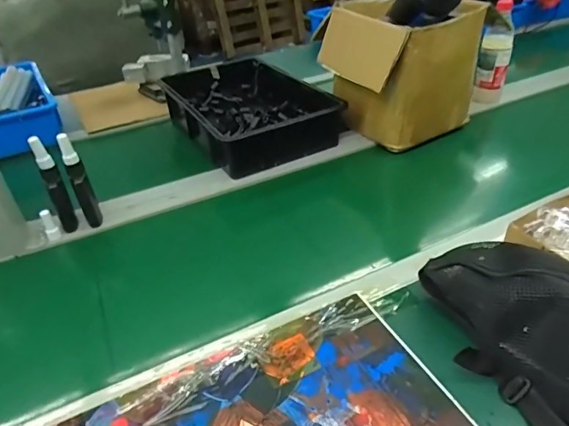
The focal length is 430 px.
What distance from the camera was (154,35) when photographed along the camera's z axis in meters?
1.11

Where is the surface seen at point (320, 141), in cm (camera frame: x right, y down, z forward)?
(7.3, -14.3, 85.7)

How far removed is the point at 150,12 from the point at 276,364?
914mm

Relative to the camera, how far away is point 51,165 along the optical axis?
0.64 metres

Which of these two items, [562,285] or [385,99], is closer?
[562,285]

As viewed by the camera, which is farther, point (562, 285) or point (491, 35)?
point (491, 35)

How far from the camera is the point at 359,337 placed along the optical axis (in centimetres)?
49.7

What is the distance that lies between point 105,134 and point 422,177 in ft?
2.41

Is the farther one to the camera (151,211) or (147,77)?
(147,77)

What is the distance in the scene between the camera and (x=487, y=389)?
1.443 feet

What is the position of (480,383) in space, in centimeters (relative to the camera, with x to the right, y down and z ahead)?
(20.4, 17.7, 44.6)

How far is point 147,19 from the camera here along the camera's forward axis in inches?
41.56

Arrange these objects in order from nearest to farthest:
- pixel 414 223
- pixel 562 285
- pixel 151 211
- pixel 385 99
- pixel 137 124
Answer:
1. pixel 562 285
2. pixel 151 211
3. pixel 385 99
4. pixel 414 223
5. pixel 137 124

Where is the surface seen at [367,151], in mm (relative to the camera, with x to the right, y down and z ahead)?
(171, -127, 878)

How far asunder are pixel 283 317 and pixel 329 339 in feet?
0.21

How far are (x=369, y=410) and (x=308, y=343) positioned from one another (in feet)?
0.33

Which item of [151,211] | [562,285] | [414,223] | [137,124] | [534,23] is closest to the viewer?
[562,285]

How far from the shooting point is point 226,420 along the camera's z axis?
42.3cm

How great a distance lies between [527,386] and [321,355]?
20.5cm

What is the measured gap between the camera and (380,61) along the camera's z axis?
29.05 inches

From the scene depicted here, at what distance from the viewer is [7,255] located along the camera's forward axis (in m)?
0.66

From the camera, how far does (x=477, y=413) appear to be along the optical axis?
423 mm

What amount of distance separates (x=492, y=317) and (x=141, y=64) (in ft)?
3.36
